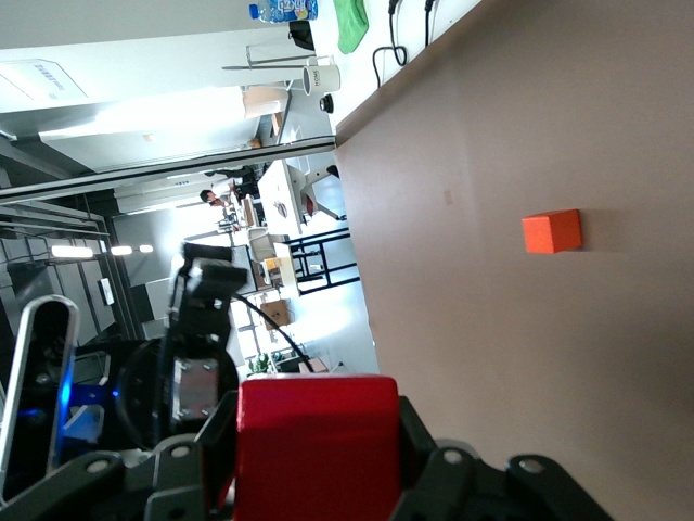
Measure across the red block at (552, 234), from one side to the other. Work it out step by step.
True size ~ 5.3 cm
Edge pixels: (549, 211), (556, 252)
Size in the image = sqrt((556 - 549)**2 + (252 - 211)**2) = 42 px
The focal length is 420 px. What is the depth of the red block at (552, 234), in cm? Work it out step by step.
Distance from the camera = focal length * true size / size in the image = 420 * 5.3 / 42 = 53.0 cm
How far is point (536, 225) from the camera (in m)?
0.556
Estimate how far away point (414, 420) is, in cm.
13.4
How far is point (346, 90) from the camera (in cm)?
125.5
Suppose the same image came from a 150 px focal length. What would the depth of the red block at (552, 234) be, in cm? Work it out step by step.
Distance from the camera = focal length * true size / size in the image = 150 * 5.3 / 42 = 18.9 cm
